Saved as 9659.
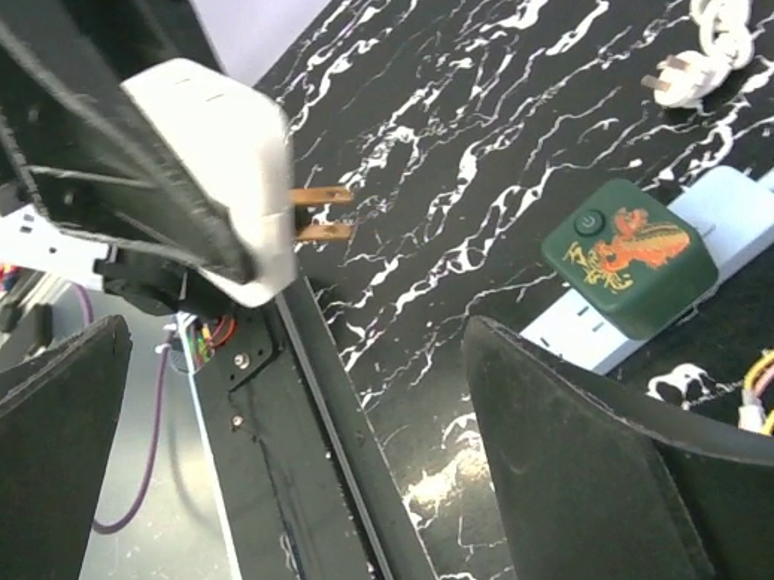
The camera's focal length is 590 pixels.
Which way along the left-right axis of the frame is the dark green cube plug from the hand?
right
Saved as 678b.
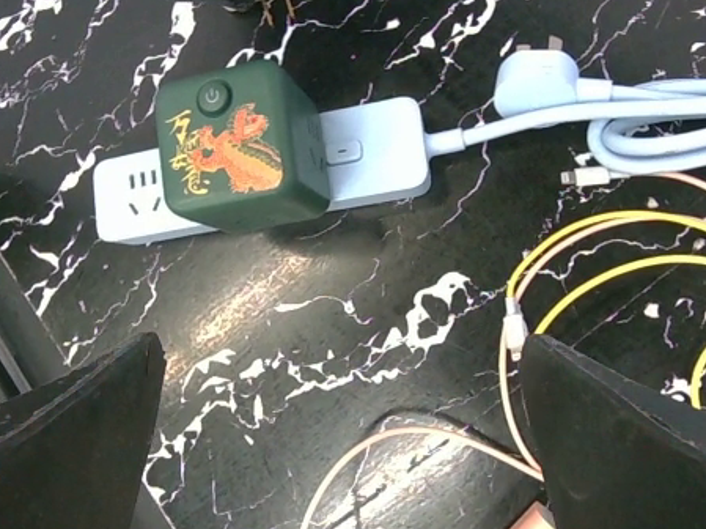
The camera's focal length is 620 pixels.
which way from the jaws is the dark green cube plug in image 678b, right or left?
left
